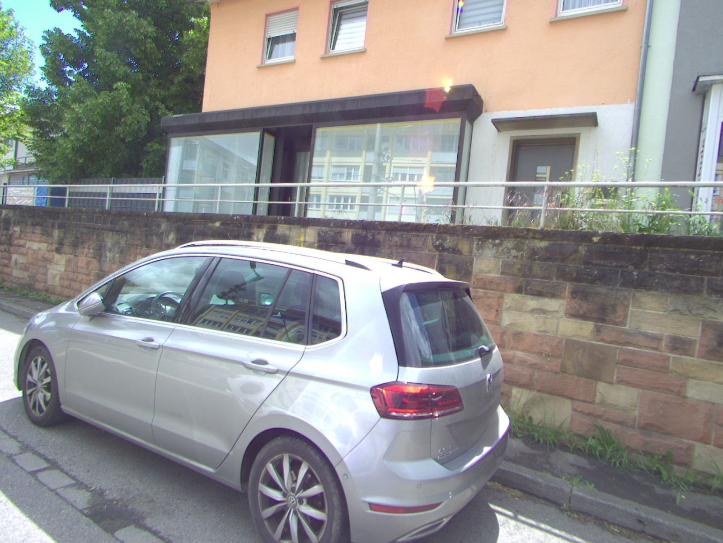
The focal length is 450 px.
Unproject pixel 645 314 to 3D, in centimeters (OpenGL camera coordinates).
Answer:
(234, -34, -354)

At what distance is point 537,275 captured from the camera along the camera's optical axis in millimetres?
4026

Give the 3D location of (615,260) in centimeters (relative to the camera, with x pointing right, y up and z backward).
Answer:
(216, 9, -370)

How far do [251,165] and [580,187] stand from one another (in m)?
8.51

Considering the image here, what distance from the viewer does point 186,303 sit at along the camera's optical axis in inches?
117

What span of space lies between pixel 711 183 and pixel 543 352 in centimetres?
189

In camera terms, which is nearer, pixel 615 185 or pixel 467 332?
pixel 467 332

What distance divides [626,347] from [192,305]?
3405mm

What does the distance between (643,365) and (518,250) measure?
1.39 meters

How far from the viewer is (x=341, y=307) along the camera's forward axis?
2.36 metres

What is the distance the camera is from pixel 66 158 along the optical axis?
47.3ft

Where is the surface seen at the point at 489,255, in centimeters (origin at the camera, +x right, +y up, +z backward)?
(125, 15, -432)

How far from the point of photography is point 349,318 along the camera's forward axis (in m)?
2.30

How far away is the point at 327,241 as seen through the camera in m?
5.41

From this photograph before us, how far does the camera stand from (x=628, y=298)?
3.61 metres

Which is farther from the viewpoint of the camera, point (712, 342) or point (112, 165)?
point (112, 165)

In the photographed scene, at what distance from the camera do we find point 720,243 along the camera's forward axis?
130 inches

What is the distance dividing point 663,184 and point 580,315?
4.07 ft

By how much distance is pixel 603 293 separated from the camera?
371cm

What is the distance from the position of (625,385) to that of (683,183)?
66.2 inches

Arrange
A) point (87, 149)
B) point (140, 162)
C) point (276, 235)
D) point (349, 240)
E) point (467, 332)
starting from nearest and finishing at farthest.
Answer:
point (467, 332)
point (349, 240)
point (276, 235)
point (87, 149)
point (140, 162)

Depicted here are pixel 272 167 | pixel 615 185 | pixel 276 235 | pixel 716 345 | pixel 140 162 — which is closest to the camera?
pixel 716 345

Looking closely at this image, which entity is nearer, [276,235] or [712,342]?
[712,342]
